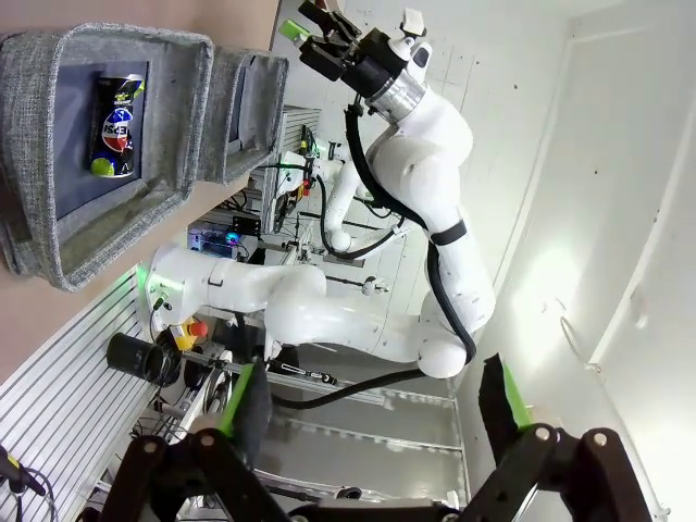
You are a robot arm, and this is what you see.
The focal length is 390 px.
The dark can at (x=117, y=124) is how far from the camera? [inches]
13 inches
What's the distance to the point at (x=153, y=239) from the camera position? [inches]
22 inches
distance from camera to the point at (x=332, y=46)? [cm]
47 centimeters
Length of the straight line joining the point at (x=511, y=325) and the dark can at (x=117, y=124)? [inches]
140 inches
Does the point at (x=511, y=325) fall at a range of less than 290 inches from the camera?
yep
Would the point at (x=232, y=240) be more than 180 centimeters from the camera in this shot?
yep
